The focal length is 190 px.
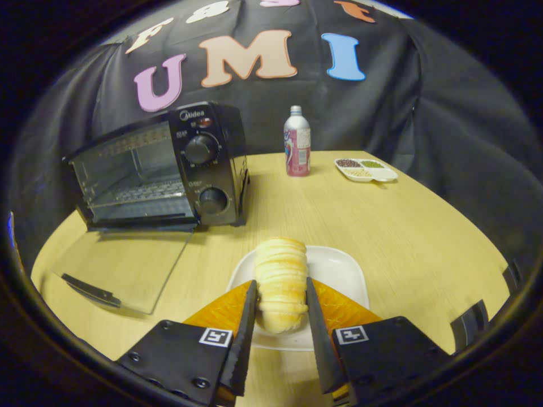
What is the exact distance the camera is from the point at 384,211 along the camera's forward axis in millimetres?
291

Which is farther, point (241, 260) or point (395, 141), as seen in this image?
point (395, 141)

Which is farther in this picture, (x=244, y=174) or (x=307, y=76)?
(x=307, y=76)

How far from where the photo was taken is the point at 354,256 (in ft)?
0.694

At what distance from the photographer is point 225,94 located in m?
0.569

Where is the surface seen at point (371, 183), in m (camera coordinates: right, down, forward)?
(0.236, -0.056, 0.394)

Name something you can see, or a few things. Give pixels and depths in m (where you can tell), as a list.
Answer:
- pale ridged bread roll [280,271]: 0.131 m
- white plate [341,271]: 0.184 m
- wire rack [142,193]
- small white divided dish [367,169]: 0.430 m
- black toaster oven [159,167]: 0.388 m

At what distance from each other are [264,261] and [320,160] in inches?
20.53

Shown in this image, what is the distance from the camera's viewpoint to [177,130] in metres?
0.182

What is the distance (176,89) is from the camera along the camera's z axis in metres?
0.537

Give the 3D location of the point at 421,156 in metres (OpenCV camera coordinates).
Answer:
(0.671, -0.256, 0.612)

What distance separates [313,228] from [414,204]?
0.769 ft

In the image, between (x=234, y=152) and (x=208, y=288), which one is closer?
(x=208, y=288)

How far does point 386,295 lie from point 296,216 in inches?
7.82

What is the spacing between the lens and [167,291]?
173 mm

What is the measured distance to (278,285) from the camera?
0.397ft

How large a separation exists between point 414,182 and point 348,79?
512mm

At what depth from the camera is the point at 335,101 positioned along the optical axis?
575 millimetres
